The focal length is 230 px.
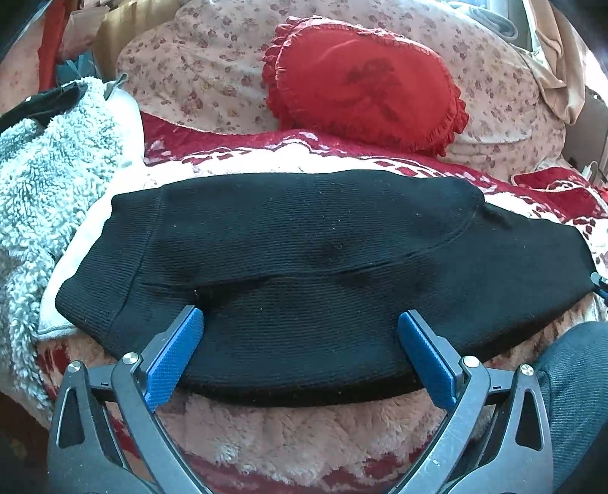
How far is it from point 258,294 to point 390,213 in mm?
93

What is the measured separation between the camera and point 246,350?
0.10m

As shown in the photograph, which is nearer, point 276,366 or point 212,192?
point 276,366

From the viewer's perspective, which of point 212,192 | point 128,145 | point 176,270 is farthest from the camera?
point 128,145

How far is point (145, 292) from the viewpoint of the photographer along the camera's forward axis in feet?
0.35

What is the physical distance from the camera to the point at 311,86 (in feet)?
1.11

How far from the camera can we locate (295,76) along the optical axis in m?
0.34

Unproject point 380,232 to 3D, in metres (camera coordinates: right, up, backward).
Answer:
(0.047, 0.009, -0.131)

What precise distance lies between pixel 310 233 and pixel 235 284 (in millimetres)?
48

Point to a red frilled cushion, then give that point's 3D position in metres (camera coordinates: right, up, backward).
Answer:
(365, 84), at (0.113, 0.290, -0.326)

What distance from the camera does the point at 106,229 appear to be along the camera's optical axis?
0.13 metres

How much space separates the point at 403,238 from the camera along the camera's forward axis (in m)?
0.13

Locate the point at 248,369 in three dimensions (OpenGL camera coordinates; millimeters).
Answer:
(-23, -52, -89)

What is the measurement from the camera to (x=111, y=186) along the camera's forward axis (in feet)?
0.66

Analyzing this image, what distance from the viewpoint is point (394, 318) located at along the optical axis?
0.351 feet

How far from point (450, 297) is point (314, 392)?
89 millimetres

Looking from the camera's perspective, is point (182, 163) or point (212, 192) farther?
point (182, 163)

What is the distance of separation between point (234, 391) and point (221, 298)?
1.78 inches
